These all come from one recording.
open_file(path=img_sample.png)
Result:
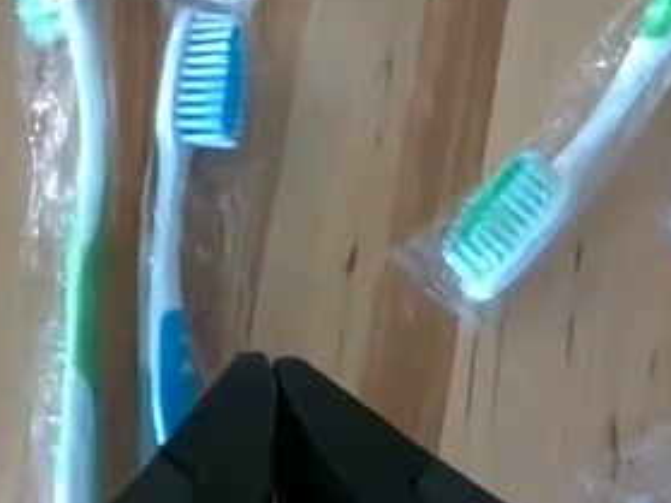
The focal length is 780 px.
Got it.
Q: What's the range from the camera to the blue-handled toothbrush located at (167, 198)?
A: Approx. 6.4 inches.
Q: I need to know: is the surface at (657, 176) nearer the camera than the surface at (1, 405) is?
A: No.
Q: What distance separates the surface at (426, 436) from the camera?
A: Approx. 6.9 inches.
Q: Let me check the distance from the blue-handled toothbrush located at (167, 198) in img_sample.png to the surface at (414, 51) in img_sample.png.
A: Approx. 2.6 inches.
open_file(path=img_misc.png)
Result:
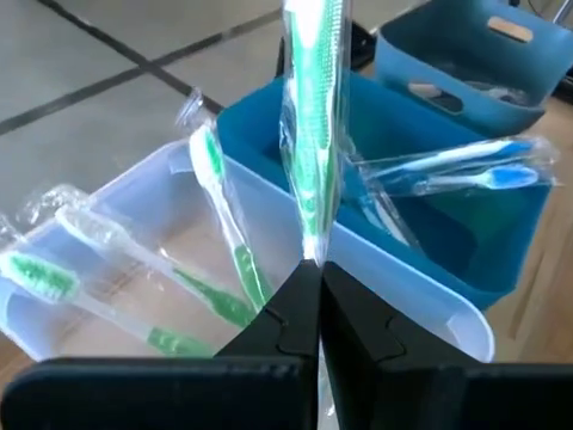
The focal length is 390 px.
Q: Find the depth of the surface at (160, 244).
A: Approx. 9.5 inches.
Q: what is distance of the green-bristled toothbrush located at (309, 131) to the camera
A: Approx. 4.4 inches.
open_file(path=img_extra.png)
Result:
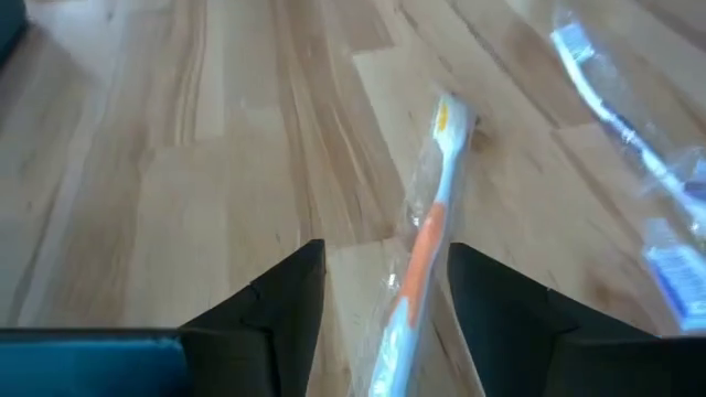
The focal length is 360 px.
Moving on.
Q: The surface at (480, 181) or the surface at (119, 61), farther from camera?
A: The surface at (119, 61).
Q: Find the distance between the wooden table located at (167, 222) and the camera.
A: Approx. 6.9 inches.
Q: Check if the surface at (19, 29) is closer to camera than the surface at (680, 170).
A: No.
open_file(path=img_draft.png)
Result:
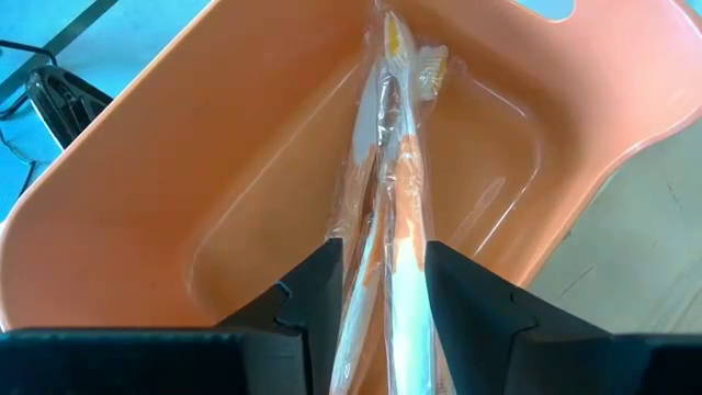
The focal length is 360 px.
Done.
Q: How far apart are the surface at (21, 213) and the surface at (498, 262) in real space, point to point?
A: Approx. 7.1 inches.
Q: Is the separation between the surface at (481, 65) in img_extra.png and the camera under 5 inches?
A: No.
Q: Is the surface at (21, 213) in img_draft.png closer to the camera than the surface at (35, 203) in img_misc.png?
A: Yes.
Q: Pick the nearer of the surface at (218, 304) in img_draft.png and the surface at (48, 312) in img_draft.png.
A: The surface at (48, 312) in img_draft.png.
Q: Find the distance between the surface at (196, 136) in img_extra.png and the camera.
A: Approx. 8.2 inches.
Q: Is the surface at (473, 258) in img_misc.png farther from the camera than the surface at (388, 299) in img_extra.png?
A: Yes.
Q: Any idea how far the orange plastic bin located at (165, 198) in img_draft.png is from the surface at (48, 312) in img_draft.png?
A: Approx. 2.1 inches.
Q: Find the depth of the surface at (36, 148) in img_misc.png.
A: Approx. 57.7 inches.
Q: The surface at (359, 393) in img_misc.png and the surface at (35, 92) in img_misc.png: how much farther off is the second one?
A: Approx. 63.3 inches.
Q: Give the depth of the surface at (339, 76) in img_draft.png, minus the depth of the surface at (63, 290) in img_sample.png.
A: 1.0 inches.
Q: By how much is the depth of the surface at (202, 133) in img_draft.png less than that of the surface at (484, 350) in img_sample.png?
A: 1.5 inches.
